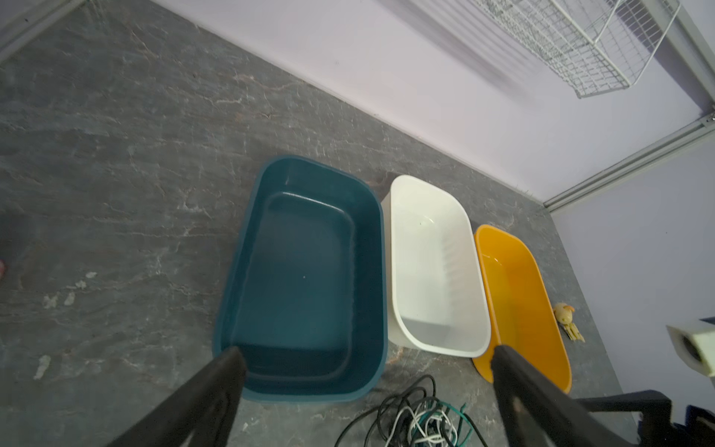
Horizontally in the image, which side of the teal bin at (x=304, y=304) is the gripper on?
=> right
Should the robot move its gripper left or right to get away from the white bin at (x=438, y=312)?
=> left
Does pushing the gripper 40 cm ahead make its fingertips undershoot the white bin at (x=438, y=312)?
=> nope
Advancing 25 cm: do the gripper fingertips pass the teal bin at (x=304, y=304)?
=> yep
